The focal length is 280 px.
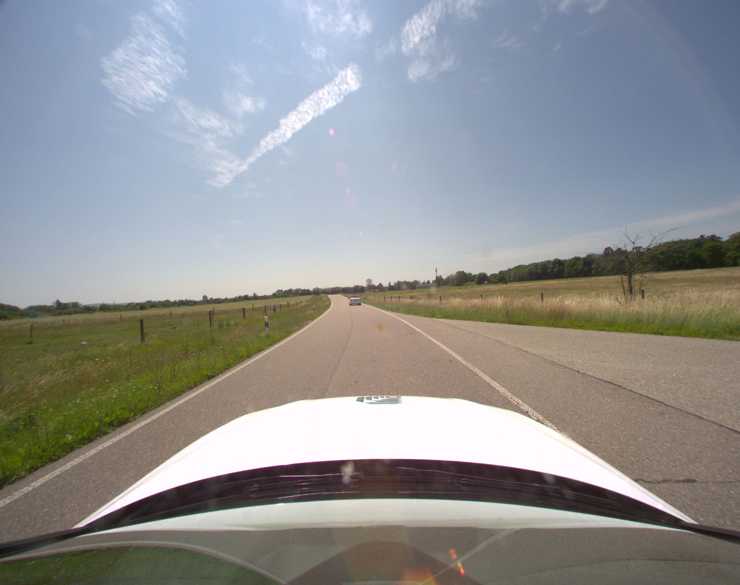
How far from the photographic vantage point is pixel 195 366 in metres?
6.94

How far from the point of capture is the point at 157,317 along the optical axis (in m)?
51.0

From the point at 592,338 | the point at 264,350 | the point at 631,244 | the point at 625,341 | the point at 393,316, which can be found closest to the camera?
the point at 625,341

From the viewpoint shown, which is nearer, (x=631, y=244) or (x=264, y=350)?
(x=264, y=350)

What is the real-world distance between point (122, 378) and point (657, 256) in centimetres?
1790

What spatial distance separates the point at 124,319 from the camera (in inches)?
1900

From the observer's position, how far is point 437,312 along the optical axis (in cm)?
1799

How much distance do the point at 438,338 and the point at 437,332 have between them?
1.45 m

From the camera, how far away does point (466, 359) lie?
6144 mm

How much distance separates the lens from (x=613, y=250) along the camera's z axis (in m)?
11.6

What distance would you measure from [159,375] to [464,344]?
718 cm

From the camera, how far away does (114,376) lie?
6.68 meters

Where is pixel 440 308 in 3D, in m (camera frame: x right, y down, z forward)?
(4.42, 1.14, 18.62)

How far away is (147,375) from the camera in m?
6.24

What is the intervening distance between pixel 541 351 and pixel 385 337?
4681mm

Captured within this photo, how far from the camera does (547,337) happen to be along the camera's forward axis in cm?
850

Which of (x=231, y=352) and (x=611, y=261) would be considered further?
(x=611, y=261)

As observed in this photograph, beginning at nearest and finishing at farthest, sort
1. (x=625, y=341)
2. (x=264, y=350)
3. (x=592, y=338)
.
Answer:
(x=625, y=341) < (x=592, y=338) < (x=264, y=350)

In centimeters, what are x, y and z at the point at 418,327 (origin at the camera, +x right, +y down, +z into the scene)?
(196, 161, 1239)

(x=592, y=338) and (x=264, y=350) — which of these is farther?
(x=264, y=350)

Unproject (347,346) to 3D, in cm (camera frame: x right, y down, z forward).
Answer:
(-84, 162, 826)

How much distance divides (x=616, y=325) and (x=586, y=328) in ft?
2.71

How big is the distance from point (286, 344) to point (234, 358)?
8.16 ft
